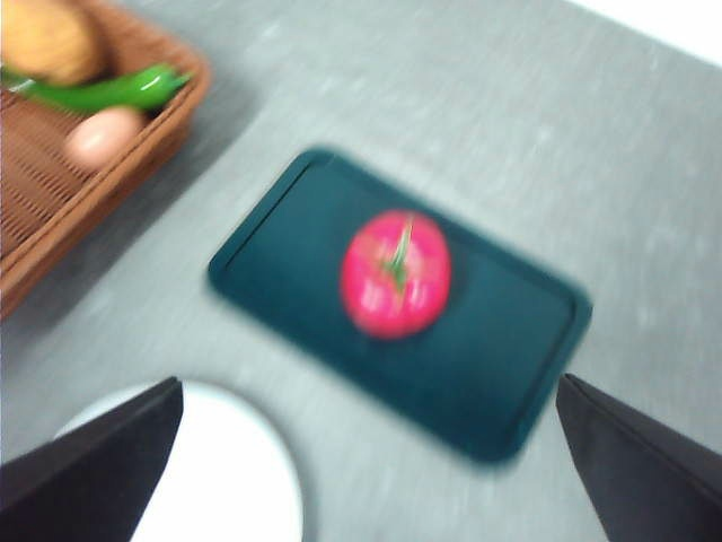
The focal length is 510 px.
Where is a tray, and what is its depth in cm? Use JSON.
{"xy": [475, 377], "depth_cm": 36.8}
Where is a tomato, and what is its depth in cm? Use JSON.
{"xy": [397, 262], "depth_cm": 32.9}
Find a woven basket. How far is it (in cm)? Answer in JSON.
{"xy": [76, 206], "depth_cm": 34.6}
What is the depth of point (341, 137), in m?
0.442
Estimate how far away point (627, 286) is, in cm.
40.0
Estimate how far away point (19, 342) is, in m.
0.377
